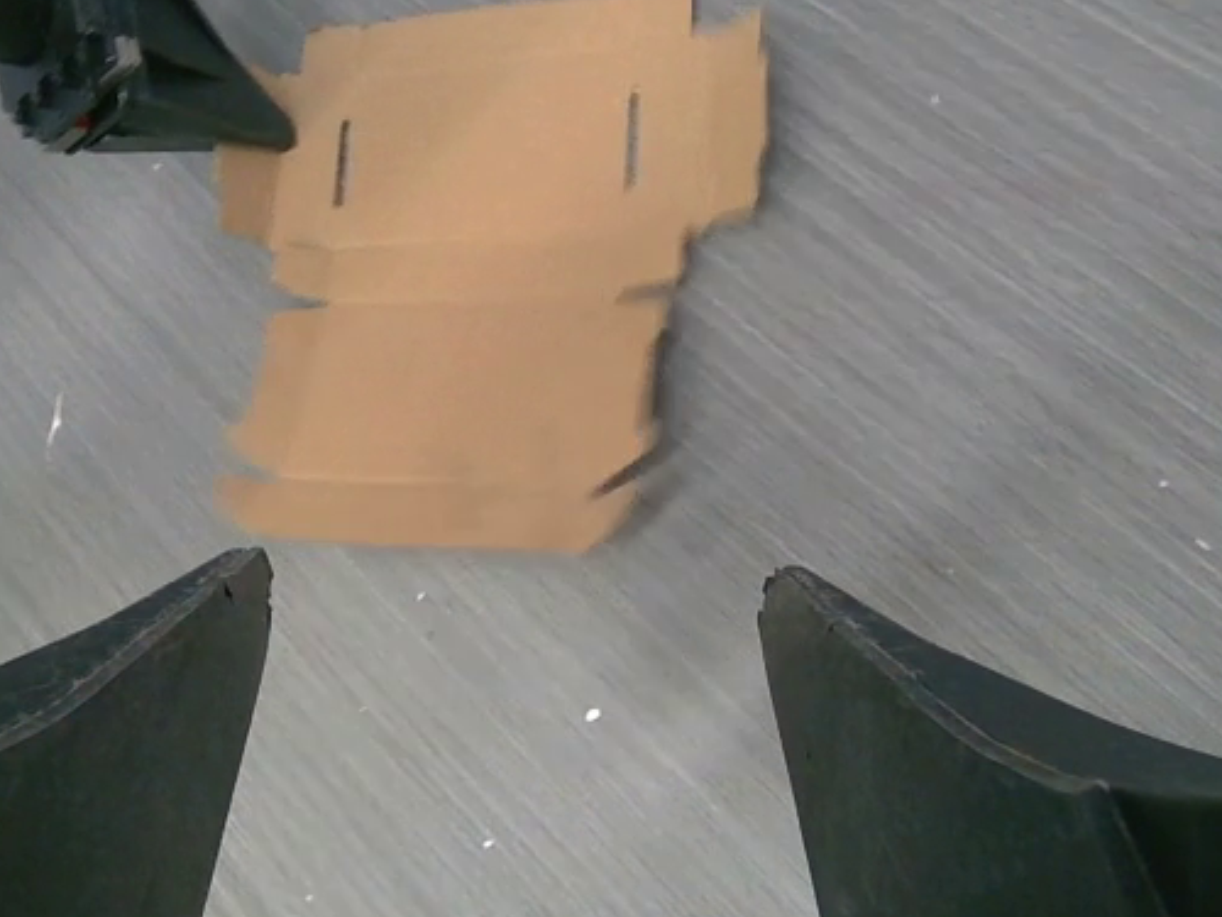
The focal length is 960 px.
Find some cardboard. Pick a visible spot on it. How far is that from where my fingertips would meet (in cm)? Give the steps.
Where the fingertips would meet: at (511, 579), depth ≈ 14.9 cm
Cardboard: at (494, 189), depth ≈ 38.6 cm
Ahead = object depth − fingertip depth = 38.6 − 14.9 = 23.7 cm
Right of the fingertips ≈ -1.1 cm
Down from the fingertips ≈ -12.8 cm
Straight-line distance = √(ahead² + right² + down²) = √(23.7² + (-1.1)² + (-12.8)²) = 27.0 cm
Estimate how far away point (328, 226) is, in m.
0.41
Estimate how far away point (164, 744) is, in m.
0.11
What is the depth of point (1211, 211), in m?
0.31
